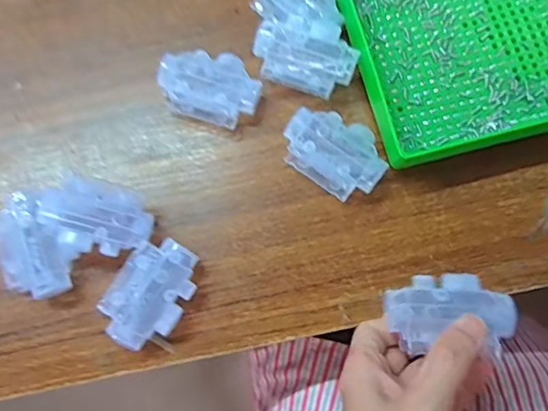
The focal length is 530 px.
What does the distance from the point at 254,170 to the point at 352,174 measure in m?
0.069

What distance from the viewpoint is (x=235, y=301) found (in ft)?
1.153

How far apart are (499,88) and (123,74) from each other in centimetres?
26.5

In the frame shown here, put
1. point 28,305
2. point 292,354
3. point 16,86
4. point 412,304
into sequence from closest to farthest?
point 412,304 → point 28,305 → point 16,86 → point 292,354

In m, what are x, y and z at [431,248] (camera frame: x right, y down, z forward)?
(0.105, 0.028, 0.358)

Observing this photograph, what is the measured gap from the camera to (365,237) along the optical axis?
0.363 meters

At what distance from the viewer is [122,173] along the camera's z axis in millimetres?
369

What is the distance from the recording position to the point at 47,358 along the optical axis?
0.342 meters

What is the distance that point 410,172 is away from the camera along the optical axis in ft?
1.213

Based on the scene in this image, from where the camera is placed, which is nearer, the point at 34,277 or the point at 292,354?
the point at 34,277

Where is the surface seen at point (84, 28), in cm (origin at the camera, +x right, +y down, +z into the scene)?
(-14.3, -13.3, 39.0)

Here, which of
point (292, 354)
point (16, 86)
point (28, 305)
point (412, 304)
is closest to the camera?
point (412, 304)

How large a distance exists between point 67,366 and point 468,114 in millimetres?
315

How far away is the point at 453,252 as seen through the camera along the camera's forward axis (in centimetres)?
36.0

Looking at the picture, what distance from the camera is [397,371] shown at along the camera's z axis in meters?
0.330

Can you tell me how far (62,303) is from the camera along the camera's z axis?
13.73 inches

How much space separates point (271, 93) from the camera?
38.1 centimetres

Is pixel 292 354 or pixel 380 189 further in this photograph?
pixel 292 354

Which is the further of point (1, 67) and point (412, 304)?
point (1, 67)

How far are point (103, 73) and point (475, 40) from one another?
26.6 cm

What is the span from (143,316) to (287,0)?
0.766ft

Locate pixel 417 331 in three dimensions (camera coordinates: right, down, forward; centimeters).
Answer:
(8.1, 7.2, 30.6)

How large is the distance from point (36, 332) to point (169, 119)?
170 millimetres
